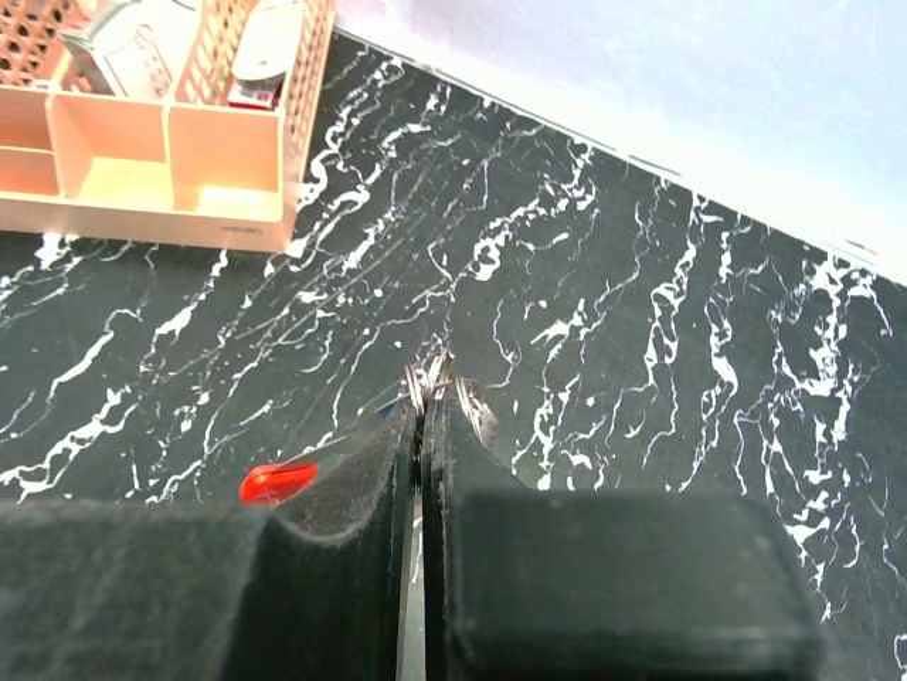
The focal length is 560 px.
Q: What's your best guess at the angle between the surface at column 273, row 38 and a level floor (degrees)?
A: 19
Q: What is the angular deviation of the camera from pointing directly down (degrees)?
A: 27
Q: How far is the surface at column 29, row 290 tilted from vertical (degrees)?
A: 90
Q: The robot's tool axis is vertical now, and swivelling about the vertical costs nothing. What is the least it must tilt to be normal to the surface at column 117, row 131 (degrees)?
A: 89
